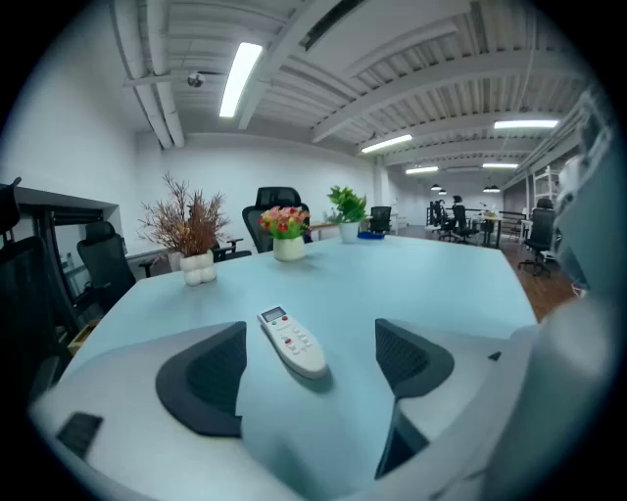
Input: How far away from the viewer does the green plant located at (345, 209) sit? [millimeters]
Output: It's 800 mm away.
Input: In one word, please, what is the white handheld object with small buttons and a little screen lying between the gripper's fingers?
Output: Remote
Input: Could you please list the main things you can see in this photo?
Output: Table, remote control, potted plants, office chairs, ceiling lights
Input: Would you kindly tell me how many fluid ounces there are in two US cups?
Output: 16 fluid ounces
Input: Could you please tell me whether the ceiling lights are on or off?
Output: The ceiling lights are on.
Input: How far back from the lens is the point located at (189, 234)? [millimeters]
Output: Close to 365 mm.
